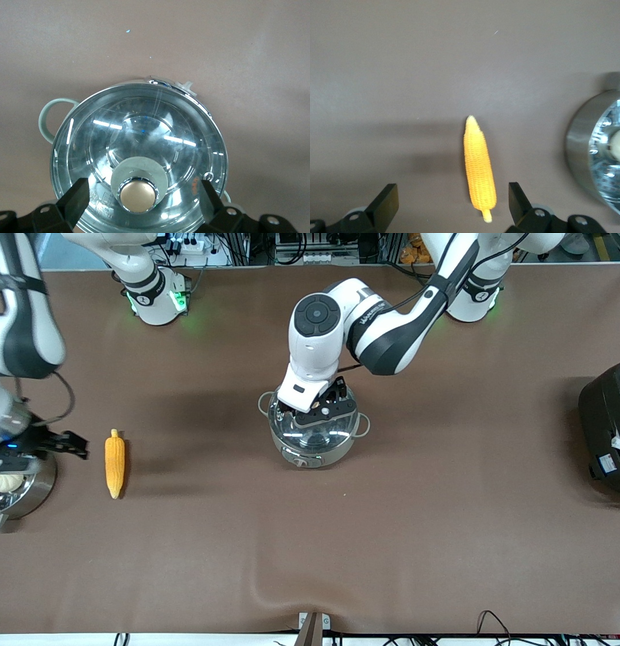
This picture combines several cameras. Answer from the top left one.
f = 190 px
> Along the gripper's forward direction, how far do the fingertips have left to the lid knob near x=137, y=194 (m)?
around 0.032 metres
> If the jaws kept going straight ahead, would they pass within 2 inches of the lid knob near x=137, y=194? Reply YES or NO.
YES
